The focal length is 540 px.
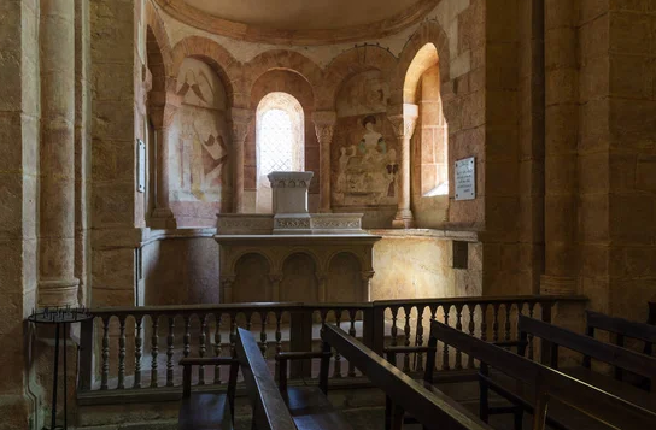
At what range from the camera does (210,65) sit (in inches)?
400

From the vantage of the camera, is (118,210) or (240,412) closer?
(240,412)

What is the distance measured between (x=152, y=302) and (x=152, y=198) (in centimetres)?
218

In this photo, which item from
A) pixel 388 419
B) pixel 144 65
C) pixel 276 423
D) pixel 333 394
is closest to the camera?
pixel 276 423

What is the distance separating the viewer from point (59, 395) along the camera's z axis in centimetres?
433

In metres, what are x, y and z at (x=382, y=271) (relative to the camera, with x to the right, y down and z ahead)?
(0.95, 0.98, 9.40)

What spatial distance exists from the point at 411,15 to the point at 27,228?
23.9 feet

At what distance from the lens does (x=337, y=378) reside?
4.76 meters

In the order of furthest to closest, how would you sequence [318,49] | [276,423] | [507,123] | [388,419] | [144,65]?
1. [318,49]
2. [144,65]
3. [507,123]
4. [388,419]
5. [276,423]

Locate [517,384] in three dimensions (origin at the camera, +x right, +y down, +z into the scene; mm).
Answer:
(1467, 1313, 4167)

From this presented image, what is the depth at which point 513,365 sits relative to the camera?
3.05 meters

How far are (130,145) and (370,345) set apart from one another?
120 inches

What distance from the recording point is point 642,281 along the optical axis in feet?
16.8

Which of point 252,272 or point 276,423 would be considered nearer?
point 276,423

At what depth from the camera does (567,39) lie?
18.1 feet

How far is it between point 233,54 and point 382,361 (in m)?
8.49

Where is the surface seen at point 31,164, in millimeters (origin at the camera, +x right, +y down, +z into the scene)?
(-2353, -402, 4332)

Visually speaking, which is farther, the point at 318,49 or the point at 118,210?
the point at 318,49

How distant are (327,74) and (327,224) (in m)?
3.88

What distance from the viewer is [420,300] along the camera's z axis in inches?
192

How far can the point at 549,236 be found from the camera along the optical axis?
5619 millimetres

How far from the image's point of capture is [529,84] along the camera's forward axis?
6.01 metres

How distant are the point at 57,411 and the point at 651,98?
5944 millimetres
